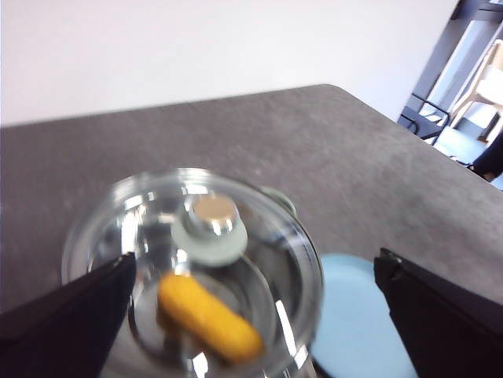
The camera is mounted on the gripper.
How far should I advance the hand so its fingertips are level with the lid located at 192,260, in m? Round it. Return JSON.
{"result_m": 0.17}

Before grasping the lid located at 192,260, does the gripper need to go left? Return JSON.
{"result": true}

